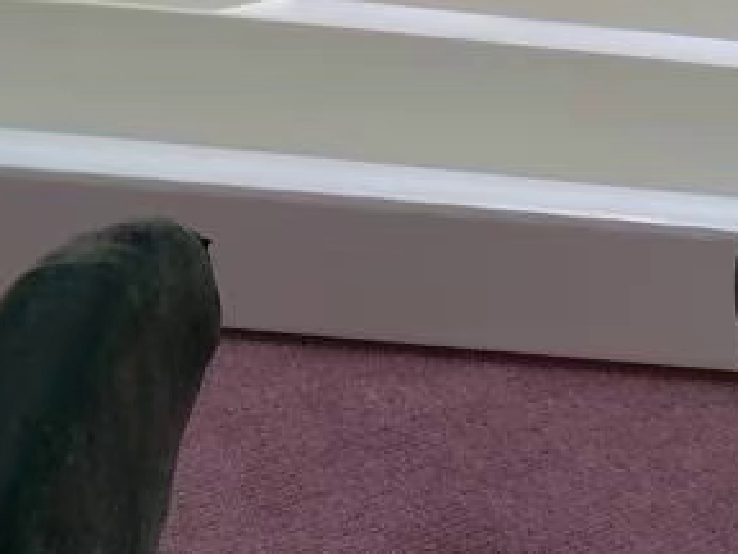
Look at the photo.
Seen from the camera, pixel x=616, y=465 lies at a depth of 6 inches.
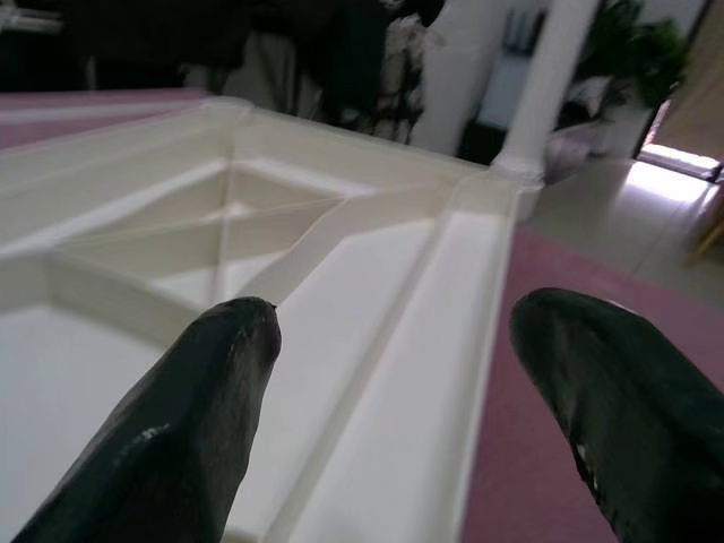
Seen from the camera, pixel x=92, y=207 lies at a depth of 11 inches.
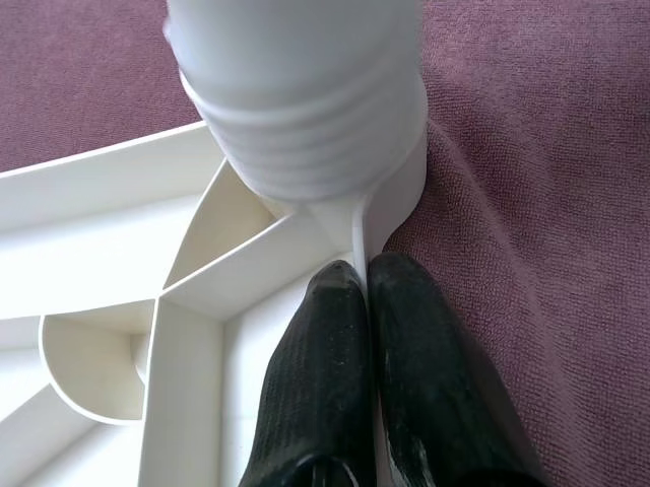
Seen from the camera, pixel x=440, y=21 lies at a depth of 6 inches.
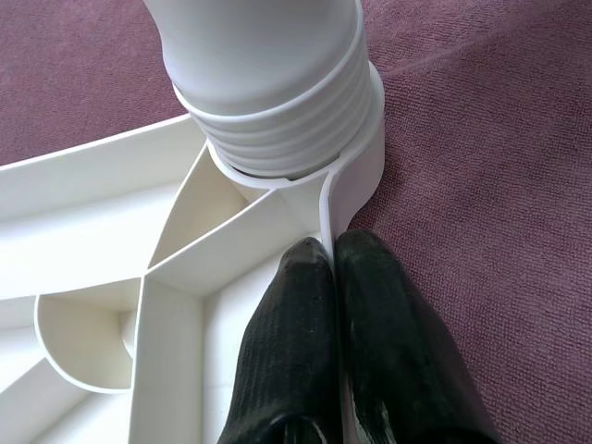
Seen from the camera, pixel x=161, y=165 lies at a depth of 7 inches.
